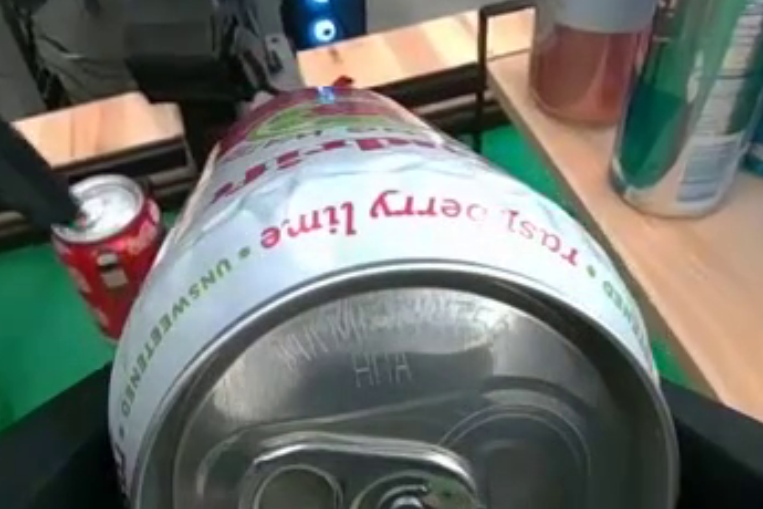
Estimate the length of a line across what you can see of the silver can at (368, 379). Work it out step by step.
Physical span ≈ 5.5 cm
Edges: (113, 379), (655, 379)
Span in pixels = 655 - 113 = 542 px
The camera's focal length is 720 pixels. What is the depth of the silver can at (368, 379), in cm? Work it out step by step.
Depth = focal length * physical span / span in pixels = 720 * 5.5 / 542 = 7.3 cm
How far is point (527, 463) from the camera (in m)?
0.072
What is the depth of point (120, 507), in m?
0.088
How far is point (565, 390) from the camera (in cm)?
7.0
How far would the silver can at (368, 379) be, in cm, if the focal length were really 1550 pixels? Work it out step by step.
Depth = focal length * physical span / span in pixels = 1550 * 5.5 / 542 = 15.7 cm
